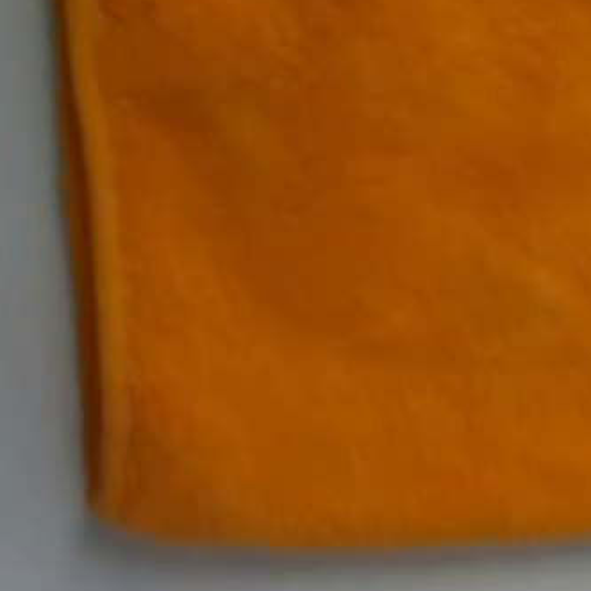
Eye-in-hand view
Could you work out how far sideways the hand must move to line up with the towel at (388, 183)?
right: 50 mm
Moving forward 230 mm along where it's aimed, does the hand stay short of the towel at (388, 183)?
no
Vertically, in the gripper's view, how far is the towel at (388, 183) from the jaws' center line?
up: 5 mm
